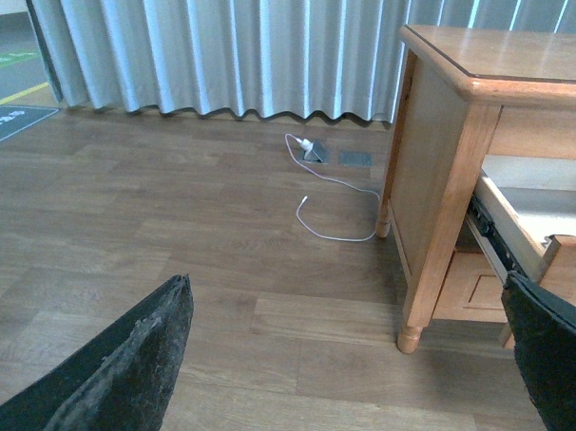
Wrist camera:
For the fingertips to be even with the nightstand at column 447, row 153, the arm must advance 38 cm.
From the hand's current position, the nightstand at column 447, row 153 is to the right.
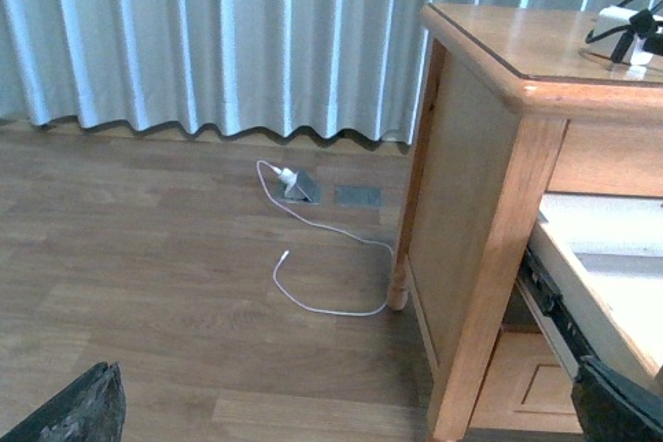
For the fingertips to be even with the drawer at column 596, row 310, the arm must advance 25 cm.
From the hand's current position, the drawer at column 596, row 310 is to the right.
